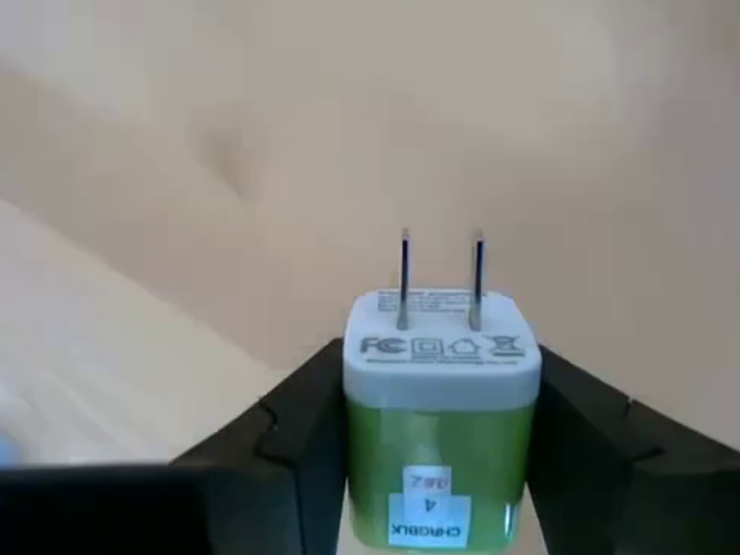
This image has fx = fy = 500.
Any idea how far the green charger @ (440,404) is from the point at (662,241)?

9.2 centimeters

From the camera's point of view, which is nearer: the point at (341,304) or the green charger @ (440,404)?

the green charger @ (440,404)

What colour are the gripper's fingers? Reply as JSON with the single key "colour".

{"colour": "black"}

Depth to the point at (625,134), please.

13.1 centimeters

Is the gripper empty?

No, it's holding a charger.

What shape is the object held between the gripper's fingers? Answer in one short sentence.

It is a boxy block with rounded corners.

